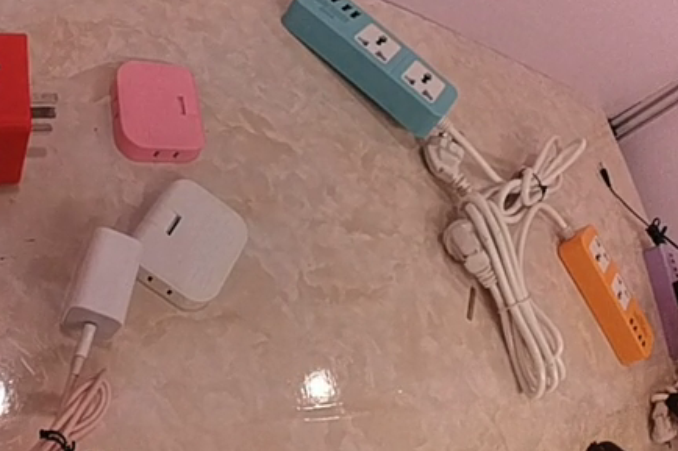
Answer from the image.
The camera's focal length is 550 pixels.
Is the white plug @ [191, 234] broader than 3.8 inches?
no
hey, quick one: which side does the white plug need to scoot toward to be centred horizontally in the picture?
right
